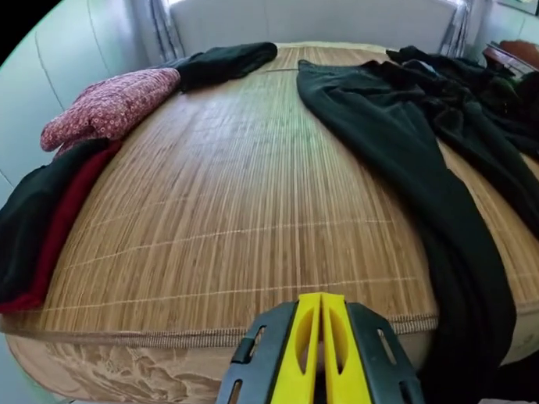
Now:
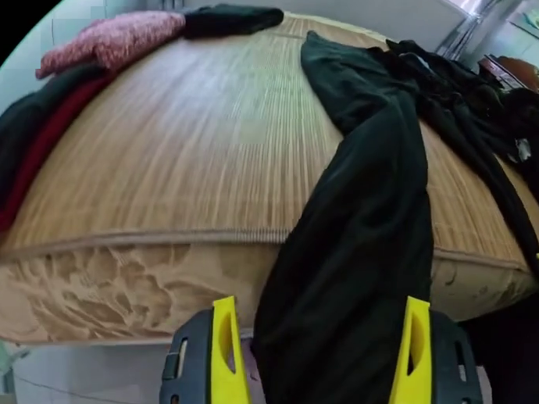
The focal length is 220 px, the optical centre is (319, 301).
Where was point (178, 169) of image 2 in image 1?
[171, 262]
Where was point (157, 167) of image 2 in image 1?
[154, 260]
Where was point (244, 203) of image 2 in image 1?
[231, 299]
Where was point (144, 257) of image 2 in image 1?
[151, 354]
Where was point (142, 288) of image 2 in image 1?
[158, 377]
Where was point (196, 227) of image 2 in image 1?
[188, 329]
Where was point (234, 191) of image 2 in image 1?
[222, 285]
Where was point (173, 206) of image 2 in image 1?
[168, 306]
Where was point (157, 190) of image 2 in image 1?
[154, 287]
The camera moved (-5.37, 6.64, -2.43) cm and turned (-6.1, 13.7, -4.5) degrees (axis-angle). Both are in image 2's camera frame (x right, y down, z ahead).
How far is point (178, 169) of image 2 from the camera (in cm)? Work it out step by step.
In image 1: (171, 262)
Lens distortion: too large to triangulate
Depth by eye ≈ 19.0 cm
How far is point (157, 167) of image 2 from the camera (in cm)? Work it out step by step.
In image 1: (154, 260)
Lens distortion: too large to triangulate
Depth by eye ≈ 18.3 cm
